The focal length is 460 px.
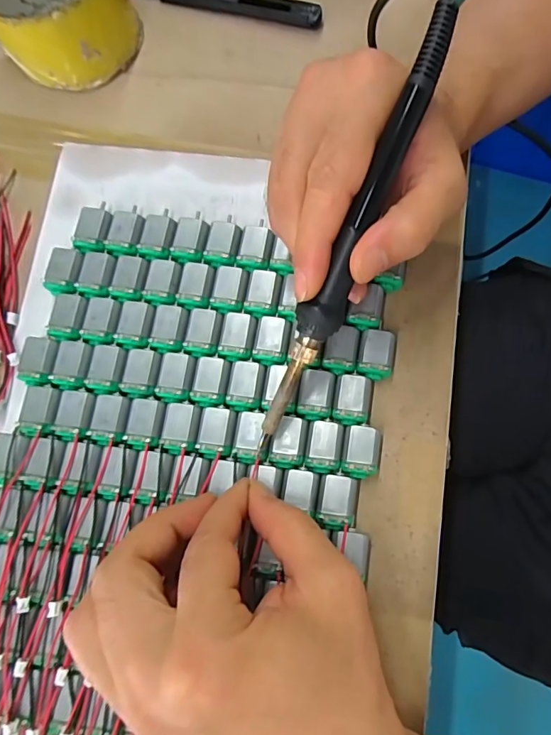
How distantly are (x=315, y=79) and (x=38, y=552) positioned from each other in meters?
0.26

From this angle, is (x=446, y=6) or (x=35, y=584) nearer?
(x=446, y=6)

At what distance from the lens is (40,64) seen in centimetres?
32.4

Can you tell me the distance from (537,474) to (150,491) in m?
0.28

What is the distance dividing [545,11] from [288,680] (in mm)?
333

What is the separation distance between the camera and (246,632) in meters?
0.16

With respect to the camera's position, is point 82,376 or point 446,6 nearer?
point 446,6

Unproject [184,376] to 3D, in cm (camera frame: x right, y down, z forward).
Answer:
(-4.5, 0.6, 26.4)

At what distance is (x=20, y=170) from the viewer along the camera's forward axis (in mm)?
331

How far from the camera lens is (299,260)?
20.2cm

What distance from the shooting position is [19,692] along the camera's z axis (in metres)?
0.23

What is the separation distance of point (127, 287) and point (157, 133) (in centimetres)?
11.2

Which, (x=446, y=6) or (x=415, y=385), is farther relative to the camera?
(x=415, y=385)

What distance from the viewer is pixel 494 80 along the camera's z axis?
23.7 centimetres

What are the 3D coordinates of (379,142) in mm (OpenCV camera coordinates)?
(46, -94, 193)

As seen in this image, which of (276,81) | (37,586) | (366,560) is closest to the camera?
(366,560)

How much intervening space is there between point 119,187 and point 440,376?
0.23 m

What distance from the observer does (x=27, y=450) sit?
268 mm

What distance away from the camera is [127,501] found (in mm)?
251

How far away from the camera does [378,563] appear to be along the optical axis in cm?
23.6

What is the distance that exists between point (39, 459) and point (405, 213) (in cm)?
22.2

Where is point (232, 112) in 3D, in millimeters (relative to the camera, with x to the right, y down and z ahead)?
(-23, -164, 317)

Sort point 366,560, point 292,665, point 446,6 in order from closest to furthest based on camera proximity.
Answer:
point 292,665 → point 446,6 → point 366,560
